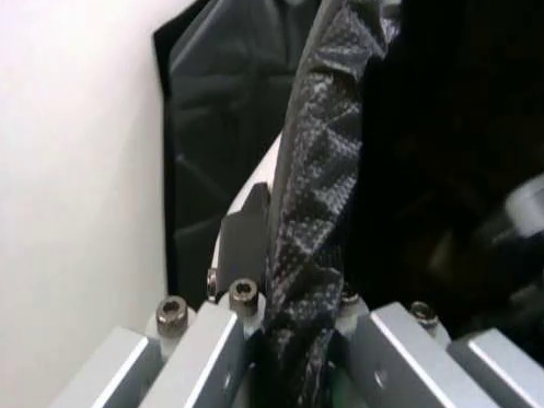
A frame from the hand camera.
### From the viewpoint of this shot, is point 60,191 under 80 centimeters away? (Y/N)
Y.

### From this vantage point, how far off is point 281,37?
Approx. 40.3 centimeters.

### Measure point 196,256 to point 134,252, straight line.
Approx. 7.7 centimeters.

